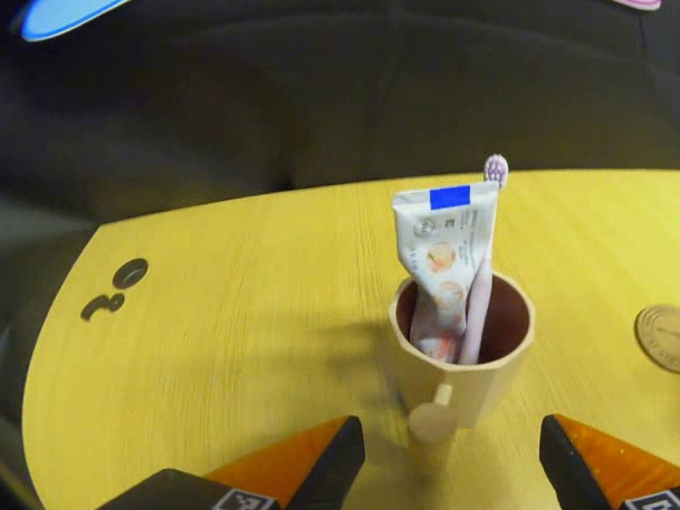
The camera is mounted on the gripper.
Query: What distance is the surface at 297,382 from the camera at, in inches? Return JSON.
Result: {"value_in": 9.8}
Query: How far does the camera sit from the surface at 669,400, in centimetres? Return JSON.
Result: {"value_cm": 16.5}
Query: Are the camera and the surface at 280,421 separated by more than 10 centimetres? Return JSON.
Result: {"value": true}
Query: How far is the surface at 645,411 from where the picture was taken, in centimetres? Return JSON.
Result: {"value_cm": 16.7}
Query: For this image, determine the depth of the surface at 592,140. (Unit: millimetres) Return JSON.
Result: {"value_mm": 371}
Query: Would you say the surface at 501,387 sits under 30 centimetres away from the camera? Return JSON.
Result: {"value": true}
